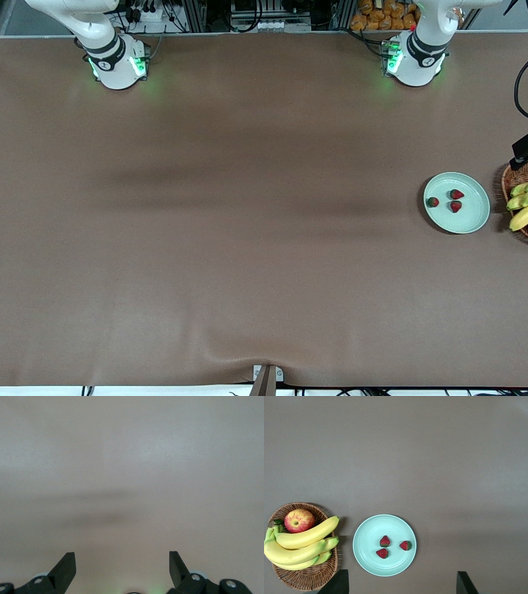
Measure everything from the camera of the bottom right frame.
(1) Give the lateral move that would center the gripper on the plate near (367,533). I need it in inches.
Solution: Probably 5.5 in to the left.
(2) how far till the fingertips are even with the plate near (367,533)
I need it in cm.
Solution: Close to 42.2 cm.
